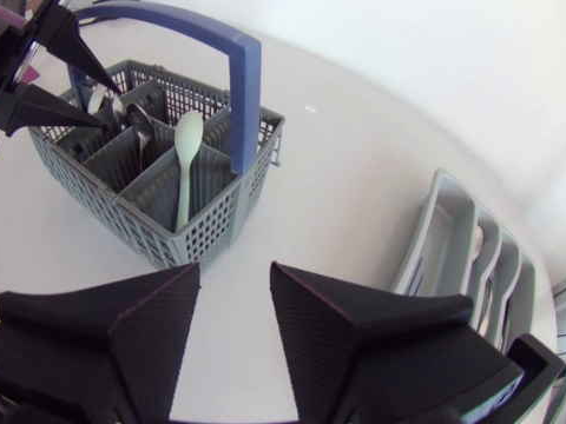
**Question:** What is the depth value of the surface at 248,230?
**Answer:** 0.295 m.

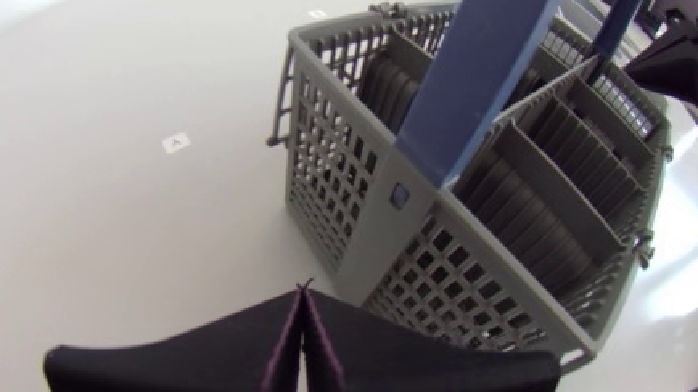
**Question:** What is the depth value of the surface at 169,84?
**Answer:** 0.269 m.

